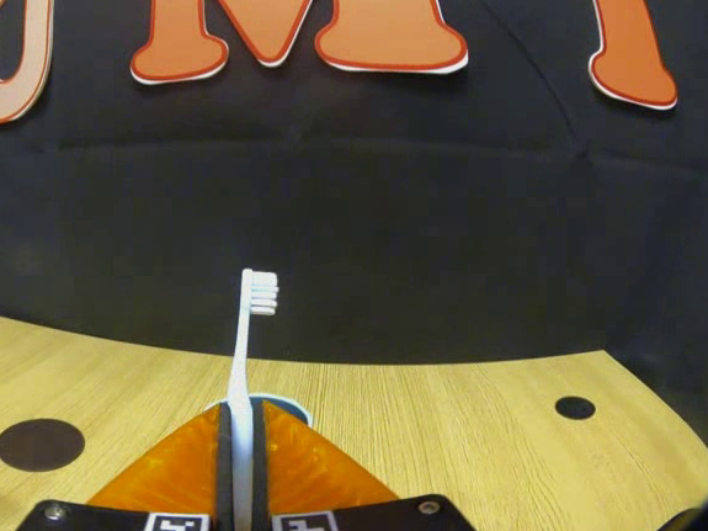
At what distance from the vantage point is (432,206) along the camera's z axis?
414mm

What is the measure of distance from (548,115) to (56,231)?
660 mm

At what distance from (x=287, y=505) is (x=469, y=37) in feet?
1.404

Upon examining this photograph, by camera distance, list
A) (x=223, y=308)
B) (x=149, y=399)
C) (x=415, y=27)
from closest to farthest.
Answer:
(x=415, y=27) < (x=149, y=399) < (x=223, y=308)

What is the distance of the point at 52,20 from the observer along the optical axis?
30.9 cm

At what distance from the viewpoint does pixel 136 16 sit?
0.317 m

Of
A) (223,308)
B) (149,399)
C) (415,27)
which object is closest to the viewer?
(415,27)

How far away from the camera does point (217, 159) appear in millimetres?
396

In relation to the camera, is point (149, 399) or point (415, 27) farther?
point (149, 399)

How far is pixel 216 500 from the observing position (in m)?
0.080

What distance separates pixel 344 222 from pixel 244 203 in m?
0.113

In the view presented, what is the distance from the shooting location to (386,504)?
0.257 ft

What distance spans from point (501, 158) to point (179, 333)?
47.9 cm

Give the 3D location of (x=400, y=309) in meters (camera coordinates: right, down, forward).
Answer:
(0.059, 0.060, 0.476)

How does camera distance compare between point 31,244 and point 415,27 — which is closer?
point 415,27

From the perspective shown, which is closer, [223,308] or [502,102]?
[502,102]

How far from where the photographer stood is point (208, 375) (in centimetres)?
46.6

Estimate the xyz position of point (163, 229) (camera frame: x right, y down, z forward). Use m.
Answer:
(-0.229, -0.048, 0.436)

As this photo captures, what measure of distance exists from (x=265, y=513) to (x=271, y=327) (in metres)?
0.425

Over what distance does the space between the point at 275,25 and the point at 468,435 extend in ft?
1.699

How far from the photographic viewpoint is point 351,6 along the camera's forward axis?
1.033 feet

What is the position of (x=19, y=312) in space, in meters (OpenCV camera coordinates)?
(-0.580, 0.112, 0.510)

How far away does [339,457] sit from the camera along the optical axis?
11.0 cm
